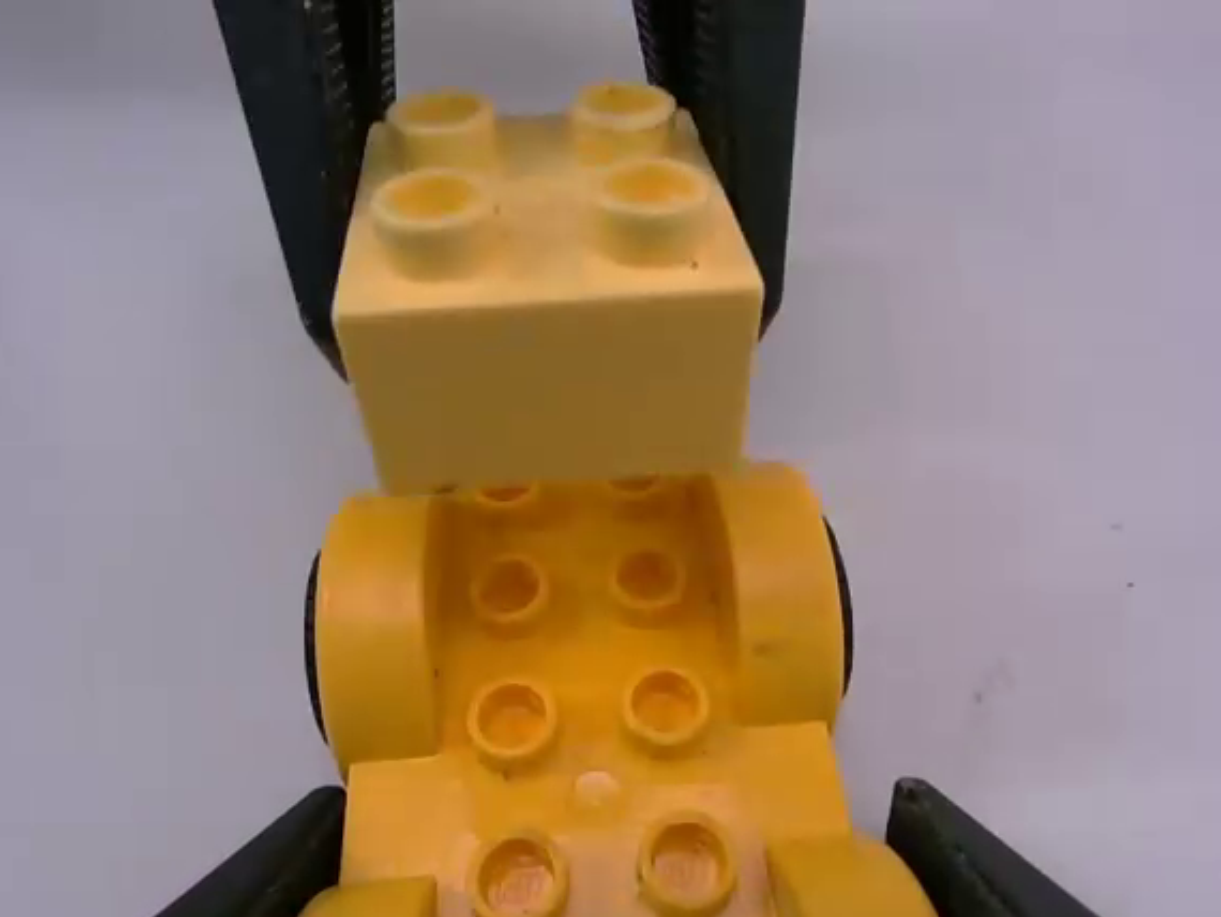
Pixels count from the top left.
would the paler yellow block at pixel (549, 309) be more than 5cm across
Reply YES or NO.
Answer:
NO
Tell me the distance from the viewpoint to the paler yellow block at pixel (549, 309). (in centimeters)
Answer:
6.3
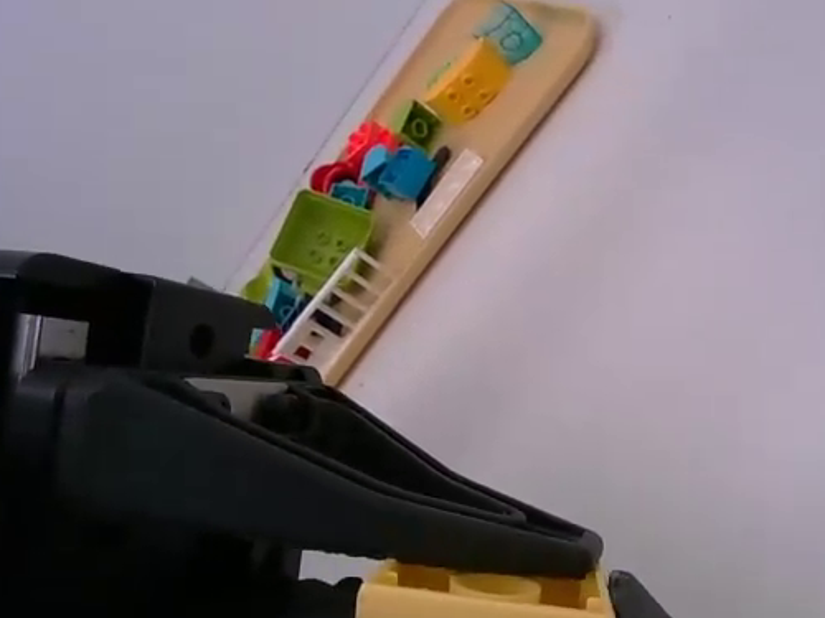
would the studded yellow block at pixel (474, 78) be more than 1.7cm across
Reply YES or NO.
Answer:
YES
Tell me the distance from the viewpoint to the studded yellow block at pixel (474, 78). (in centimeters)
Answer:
46.2
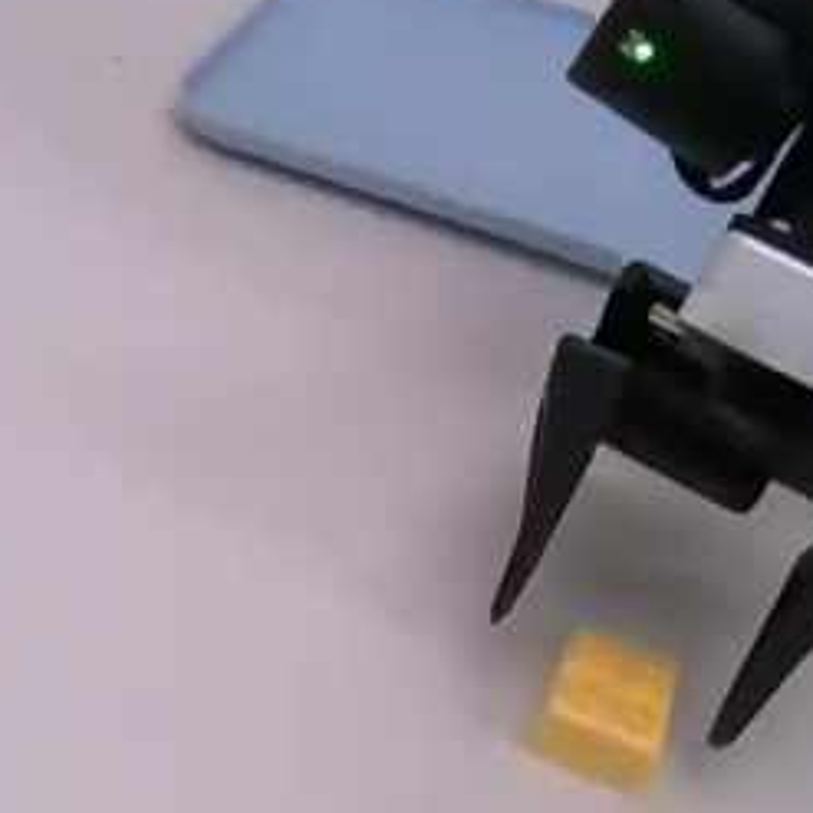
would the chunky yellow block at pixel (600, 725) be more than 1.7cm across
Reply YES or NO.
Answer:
YES
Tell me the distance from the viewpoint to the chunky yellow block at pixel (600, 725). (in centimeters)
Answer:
34.0
